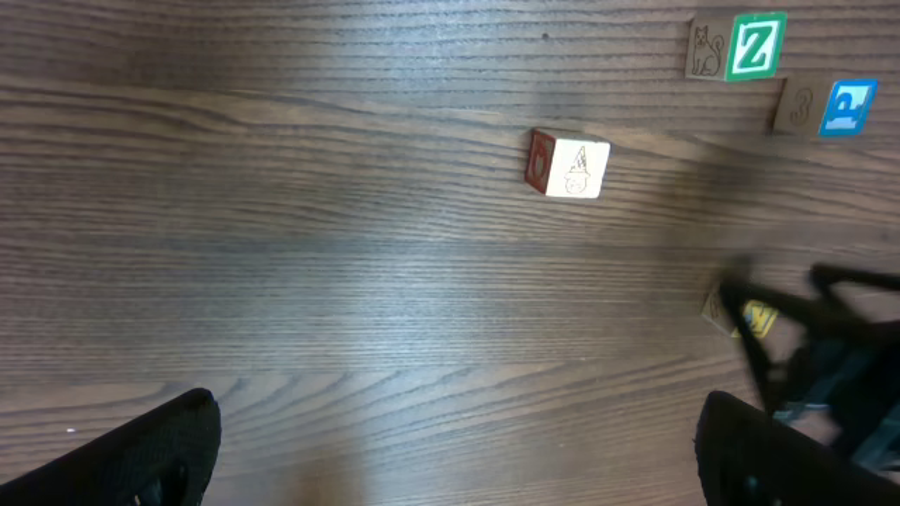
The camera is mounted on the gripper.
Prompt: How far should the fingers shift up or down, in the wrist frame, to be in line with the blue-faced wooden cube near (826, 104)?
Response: up by 37 millimeters

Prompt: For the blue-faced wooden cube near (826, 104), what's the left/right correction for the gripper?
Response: right by 206 millimeters

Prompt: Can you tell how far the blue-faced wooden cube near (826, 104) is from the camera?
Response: 248 millimeters

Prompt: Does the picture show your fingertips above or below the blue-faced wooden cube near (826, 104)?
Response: below

